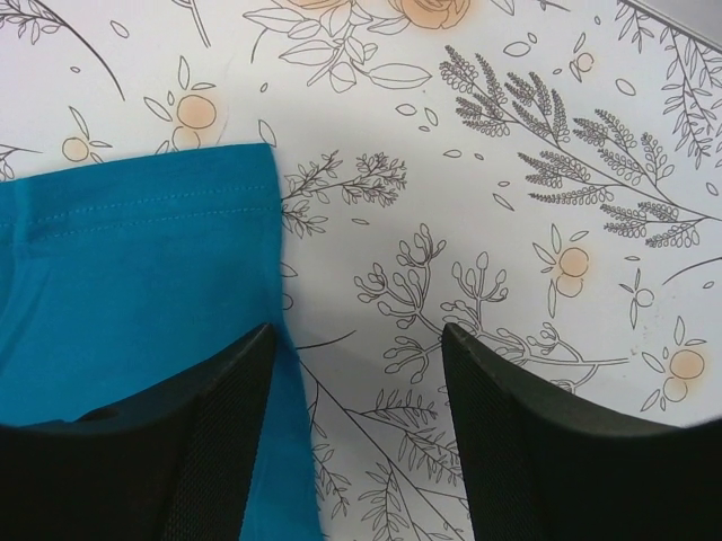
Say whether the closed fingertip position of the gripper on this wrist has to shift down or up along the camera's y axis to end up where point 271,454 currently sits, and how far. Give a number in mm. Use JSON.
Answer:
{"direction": "down", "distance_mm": 45}

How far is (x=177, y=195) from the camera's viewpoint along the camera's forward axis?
14.8cm

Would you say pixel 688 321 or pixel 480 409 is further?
pixel 688 321

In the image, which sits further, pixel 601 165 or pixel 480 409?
pixel 601 165

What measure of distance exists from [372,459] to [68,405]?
0.359 feet

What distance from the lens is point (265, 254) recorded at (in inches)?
5.94

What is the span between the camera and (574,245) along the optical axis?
154 mm

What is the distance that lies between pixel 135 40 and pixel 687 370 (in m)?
0.22

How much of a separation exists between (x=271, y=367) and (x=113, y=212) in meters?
0.07

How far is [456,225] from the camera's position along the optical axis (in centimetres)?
15.2

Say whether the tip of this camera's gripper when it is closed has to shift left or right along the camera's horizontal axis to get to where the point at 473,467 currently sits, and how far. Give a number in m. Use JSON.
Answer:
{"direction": "right", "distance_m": 0.028}

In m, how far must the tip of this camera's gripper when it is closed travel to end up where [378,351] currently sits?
0.01

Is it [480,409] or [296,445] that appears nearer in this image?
[480,409]

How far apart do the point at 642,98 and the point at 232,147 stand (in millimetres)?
140

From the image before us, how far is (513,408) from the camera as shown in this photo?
7.9cm

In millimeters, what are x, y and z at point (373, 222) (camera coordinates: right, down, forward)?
(4, -18, 151)

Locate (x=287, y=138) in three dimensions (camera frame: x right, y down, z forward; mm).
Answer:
(-25, -46, 147)

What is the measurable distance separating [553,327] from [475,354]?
6.0cm

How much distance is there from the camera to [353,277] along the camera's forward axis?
0.15 meters

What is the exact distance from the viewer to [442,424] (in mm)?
160

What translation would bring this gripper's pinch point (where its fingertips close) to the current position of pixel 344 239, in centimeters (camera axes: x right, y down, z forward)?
(-0.4, -3.1, 0.2)

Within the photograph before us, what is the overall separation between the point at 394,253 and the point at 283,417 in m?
0.07

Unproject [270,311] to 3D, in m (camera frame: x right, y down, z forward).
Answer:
(-0.031, 0.012, 0.153)

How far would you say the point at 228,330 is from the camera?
6.03 inches

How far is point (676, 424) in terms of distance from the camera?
0.532 ft
